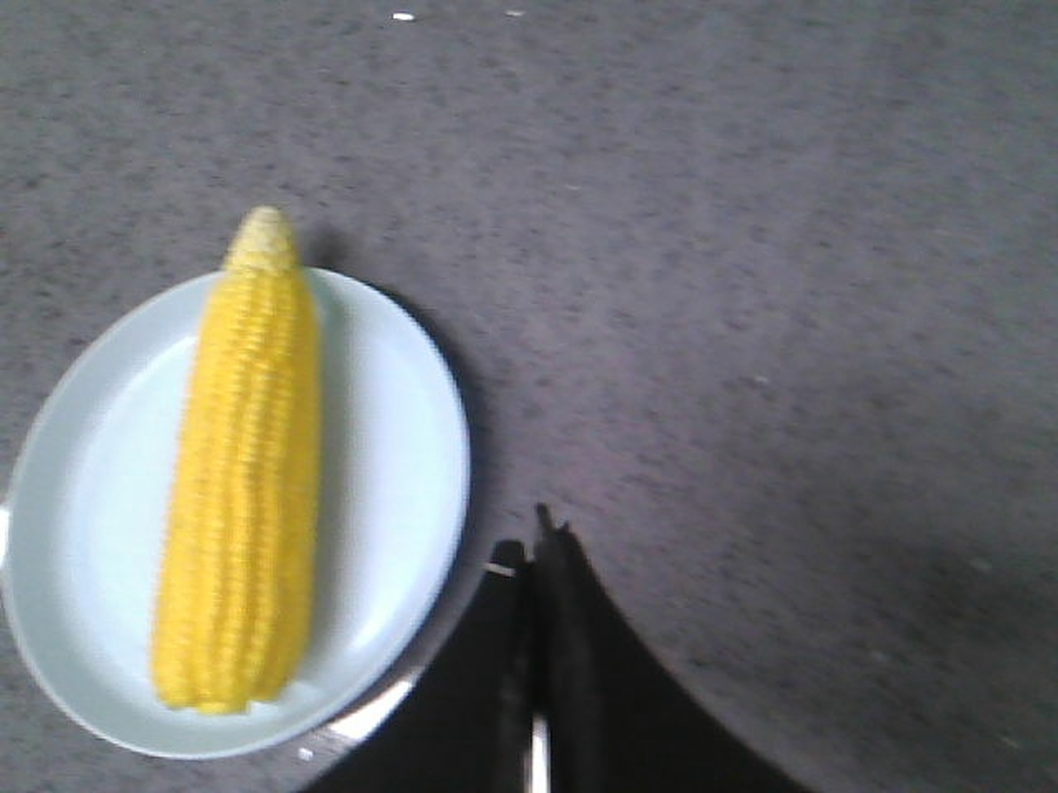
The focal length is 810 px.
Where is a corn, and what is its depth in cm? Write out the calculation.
Position in the image: (233, 615)
Endpoints: (222, 712), (275, 210)
Size in pixels = sqrt((275 - 222)^2 + (712 - 210)^2) = 505 px
True size ≈ 18.0 cm
Distance from the camera = focal length * true size / size in pixels = 810 * 18.0 / 505 = 28.9 cm
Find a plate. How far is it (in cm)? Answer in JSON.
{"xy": [93, 471], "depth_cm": 33.3}
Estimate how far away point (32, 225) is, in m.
0.384
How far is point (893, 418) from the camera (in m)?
0.286
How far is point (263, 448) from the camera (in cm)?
28.0
